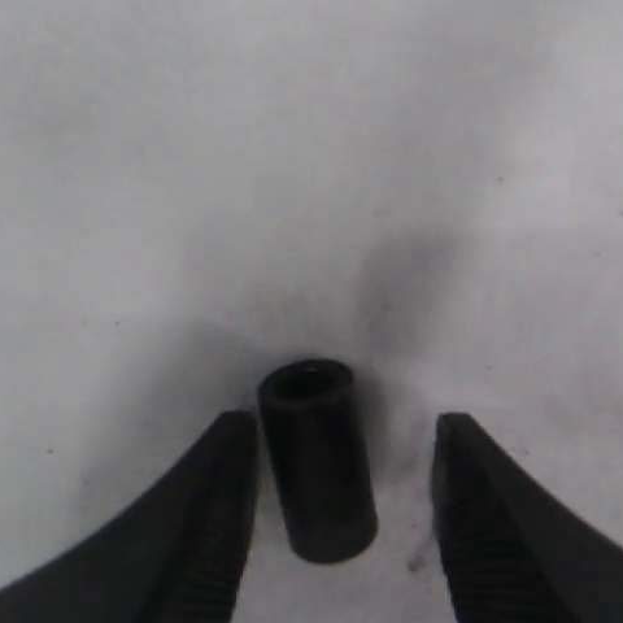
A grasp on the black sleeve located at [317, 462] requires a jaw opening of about 1.8 cm.
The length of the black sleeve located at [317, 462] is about 3.8 cm.
